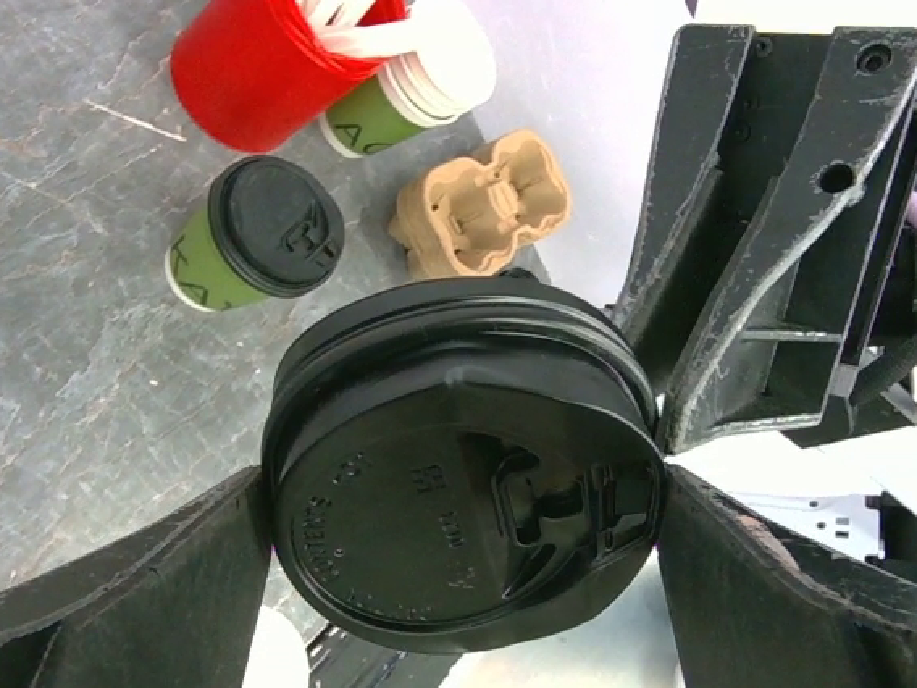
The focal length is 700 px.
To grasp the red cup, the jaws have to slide left.
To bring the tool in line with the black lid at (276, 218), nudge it left.
